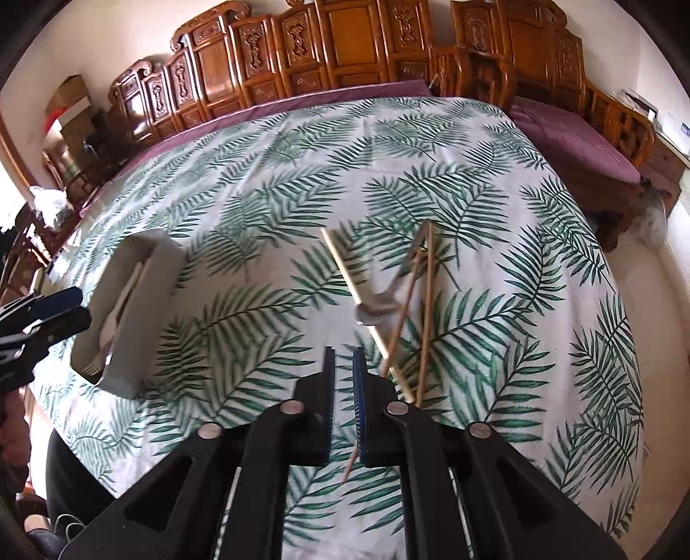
### How far is the spot at pixel x=259, y=269 from me, looking through this camera? A rough figure will do. Answer in a sentence.
The depth is 27cm.

### How far away from the viewer does the spot at pixel x=525, y=246 sit? A rough figure will do. Answer in a sentence.
The depth is 23cm.

### What's the z-distance of the spot at pixel x=276, y=288 from the camera? A rough figure will do. Tell me briefly.
Looks like 25cm.

### What is the depth value of the spot at pixel x=197, y=388? A rough figure will do. Tell me briefly.
Approximately 21cm.

### How much more remote from the camera is the spot at pixel x=328, y=102 than the spot at pixel x=357, y=362? A rough figure will do. Answer in a sentence.
That's about 71cm.

### What's the distance to the spot at pixel x=320, y=168 from the camera position? A rough figure will do. Answer in a sentence.
It's roughly 36cm from the lens.

